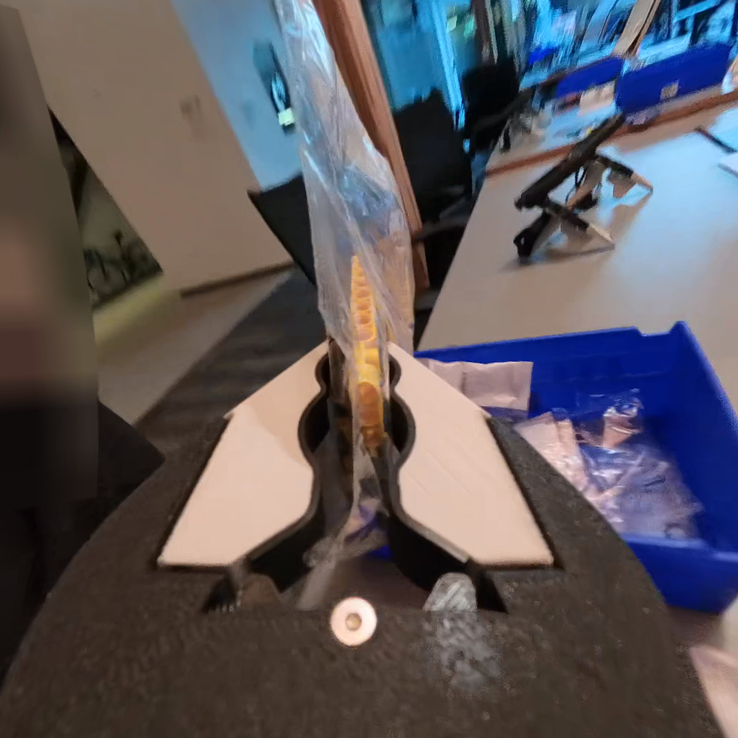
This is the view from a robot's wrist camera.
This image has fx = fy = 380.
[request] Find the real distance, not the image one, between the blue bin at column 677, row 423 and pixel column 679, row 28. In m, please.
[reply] 6.711 m or so.
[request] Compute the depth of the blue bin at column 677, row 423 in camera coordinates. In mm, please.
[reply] 341 mm.
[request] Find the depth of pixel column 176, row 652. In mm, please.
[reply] The depth is 47 mm.
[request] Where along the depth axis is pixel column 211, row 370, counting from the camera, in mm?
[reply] Its depth is about 2766 mm.
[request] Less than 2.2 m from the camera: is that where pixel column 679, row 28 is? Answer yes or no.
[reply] no
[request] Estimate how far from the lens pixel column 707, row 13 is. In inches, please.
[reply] 172.9 in.
